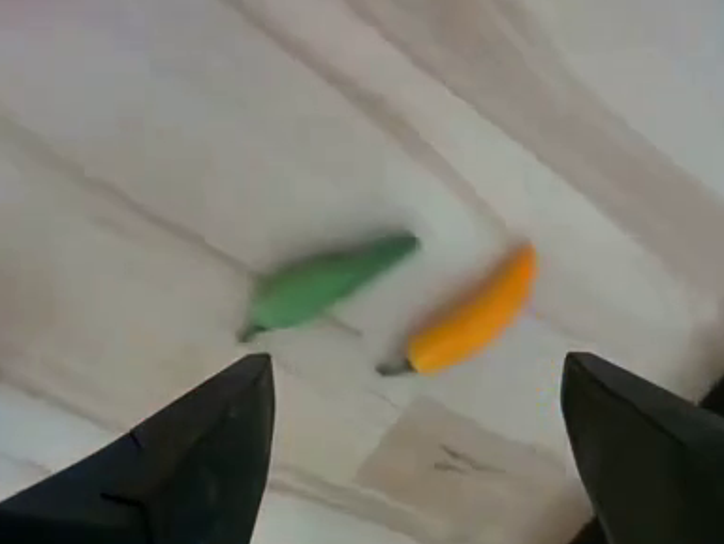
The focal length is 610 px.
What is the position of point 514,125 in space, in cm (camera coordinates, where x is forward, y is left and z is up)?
(19.0, -4.7, 4.6)

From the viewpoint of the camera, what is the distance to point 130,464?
67 mm

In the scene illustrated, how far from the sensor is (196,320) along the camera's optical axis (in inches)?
7.65

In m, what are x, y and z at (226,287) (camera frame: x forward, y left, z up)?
(0.192, 0.042, -0.005)

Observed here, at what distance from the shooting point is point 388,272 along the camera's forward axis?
7.88 inches

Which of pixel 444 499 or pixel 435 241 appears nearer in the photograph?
pixel 435 241

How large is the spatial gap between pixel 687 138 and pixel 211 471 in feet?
0.634

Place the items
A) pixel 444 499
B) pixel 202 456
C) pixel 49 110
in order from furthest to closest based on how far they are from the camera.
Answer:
pixel 444 499
pixel 49 110
pixel 202 456

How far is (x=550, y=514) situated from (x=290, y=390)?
0.425 feet

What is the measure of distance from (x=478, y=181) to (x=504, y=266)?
3.1 centimetres

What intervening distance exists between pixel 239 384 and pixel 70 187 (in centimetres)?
11.2

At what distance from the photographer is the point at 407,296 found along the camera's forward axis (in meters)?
0.205

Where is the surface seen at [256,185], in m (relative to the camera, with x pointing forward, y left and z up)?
(0.182, 0.031, 0.026)

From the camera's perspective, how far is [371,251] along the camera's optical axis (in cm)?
19.1

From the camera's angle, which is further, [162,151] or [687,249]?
[687,249]

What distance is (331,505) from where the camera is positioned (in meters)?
0.232

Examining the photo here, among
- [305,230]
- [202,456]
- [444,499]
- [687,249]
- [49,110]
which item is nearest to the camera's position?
[202,456]

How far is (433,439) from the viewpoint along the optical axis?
0.757 feet

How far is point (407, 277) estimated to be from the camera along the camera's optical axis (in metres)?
0.202

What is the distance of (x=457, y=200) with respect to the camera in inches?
7.72

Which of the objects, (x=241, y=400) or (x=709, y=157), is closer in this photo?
(x=241, y=400)

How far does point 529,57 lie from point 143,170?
0.387 feet

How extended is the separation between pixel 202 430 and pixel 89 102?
0.408ft
